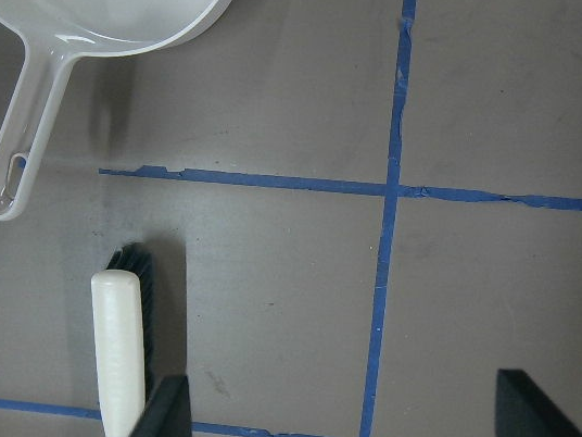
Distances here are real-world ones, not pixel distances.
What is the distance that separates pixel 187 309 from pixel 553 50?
0.368 metres

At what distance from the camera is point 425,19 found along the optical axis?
14.94 inches

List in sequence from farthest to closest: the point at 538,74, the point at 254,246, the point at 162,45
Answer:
the point at 254,246, the point at 538,74, the point at 162,45

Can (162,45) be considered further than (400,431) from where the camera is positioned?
No

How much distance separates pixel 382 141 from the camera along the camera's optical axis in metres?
0.404

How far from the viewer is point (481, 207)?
0.407m

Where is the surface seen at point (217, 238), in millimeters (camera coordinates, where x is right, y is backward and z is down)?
(-63, -438, 17)

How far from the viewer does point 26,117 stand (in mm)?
361

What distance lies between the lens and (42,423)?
50.0 cm

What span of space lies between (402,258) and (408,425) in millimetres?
157

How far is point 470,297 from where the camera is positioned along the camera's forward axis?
425 millimetres

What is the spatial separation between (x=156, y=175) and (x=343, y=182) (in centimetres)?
15.9

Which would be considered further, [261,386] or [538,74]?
[261,386]

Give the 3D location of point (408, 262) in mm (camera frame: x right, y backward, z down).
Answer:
(99, -424, 37)

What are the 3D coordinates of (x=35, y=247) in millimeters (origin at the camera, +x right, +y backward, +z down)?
(-230, -460, 26)

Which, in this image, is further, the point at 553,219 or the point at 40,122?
the point at 553,219

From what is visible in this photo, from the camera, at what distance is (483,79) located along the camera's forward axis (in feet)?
1.262

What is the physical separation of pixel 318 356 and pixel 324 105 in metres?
0.218

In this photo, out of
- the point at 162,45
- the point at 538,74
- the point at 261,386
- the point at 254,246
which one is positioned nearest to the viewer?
the point at 162,45

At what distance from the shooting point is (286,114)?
16.07 inches

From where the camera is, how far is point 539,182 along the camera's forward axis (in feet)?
1.303

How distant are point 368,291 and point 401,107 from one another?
0.157 m

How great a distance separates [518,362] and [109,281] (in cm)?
34.6
